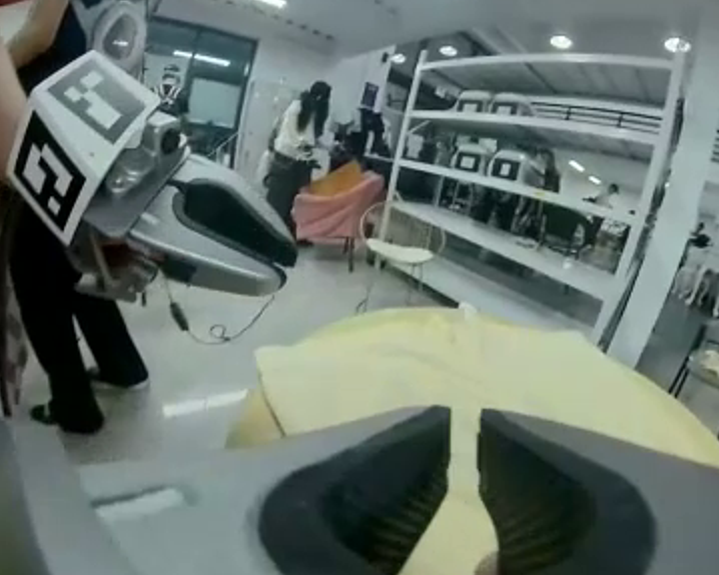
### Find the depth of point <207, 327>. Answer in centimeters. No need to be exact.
Roughly 176 centimeters.

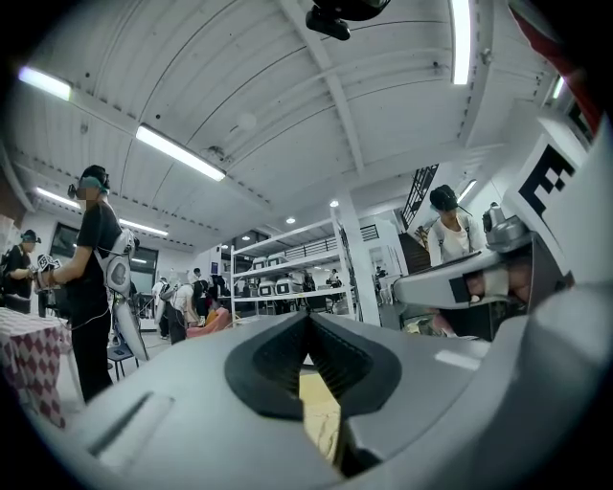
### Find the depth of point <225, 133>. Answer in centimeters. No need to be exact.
Roughly 139 centimeters.

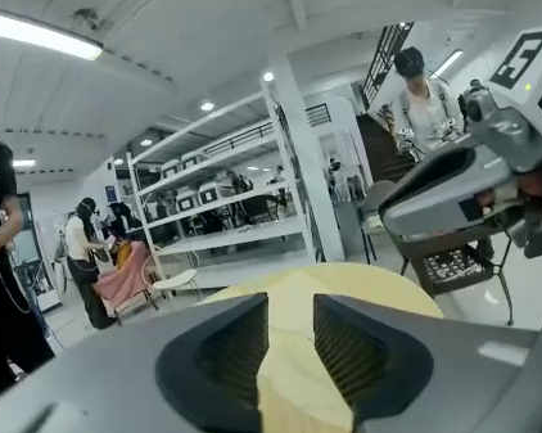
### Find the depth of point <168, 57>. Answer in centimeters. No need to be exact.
Roughly 174 centimeters.

